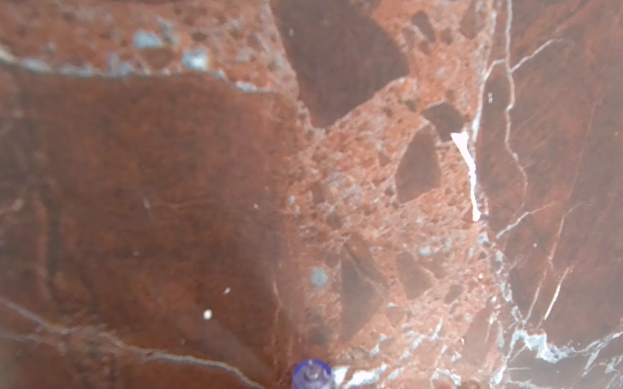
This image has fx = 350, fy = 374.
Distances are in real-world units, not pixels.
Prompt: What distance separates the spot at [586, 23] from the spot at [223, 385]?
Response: Approximately 135 mm.

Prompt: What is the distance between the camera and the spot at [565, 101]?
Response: Approximately 110 mm.

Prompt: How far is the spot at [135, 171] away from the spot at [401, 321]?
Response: Approximately 79 mm.

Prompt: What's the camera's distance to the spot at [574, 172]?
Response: Approximately 120 mm.

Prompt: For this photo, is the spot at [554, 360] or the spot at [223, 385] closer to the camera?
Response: The spot at [223, 385].

